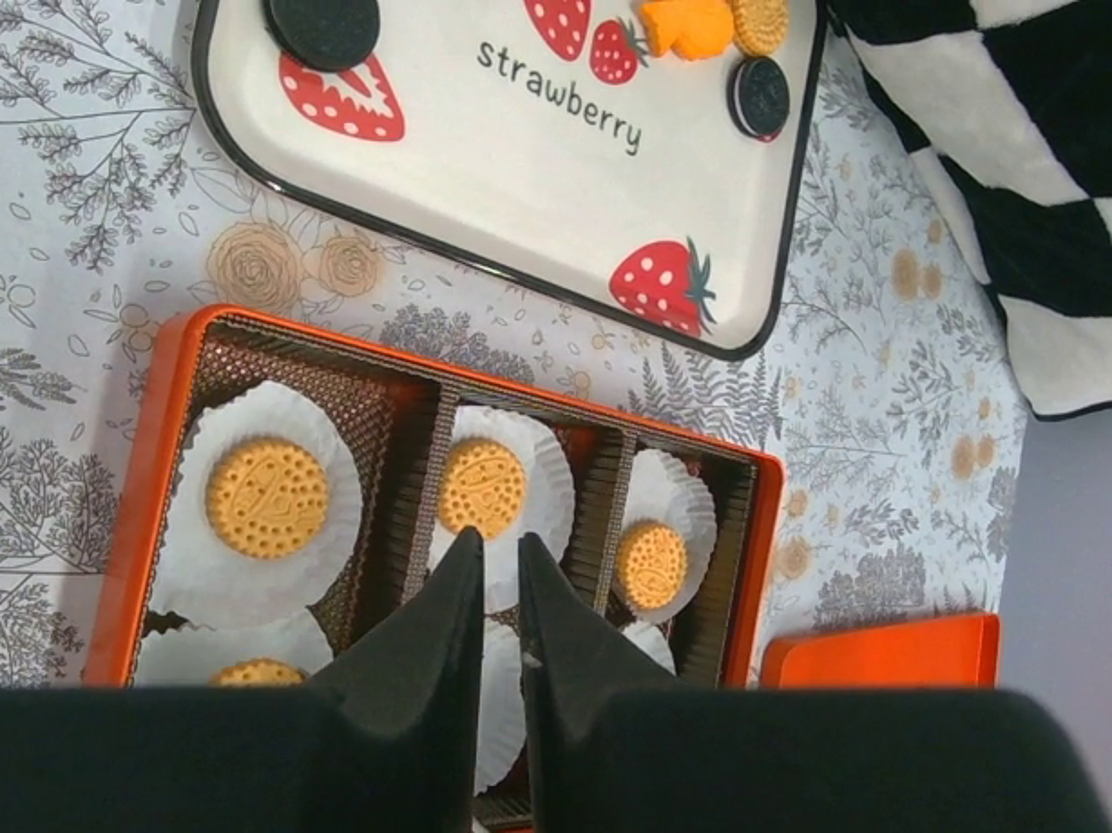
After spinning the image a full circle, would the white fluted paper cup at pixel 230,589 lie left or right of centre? Left
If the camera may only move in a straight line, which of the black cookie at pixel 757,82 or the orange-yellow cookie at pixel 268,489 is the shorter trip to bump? The orange-yellow cookie
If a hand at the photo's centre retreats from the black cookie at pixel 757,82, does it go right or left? Left
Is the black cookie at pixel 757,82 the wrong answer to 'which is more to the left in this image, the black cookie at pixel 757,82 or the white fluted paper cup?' Yes
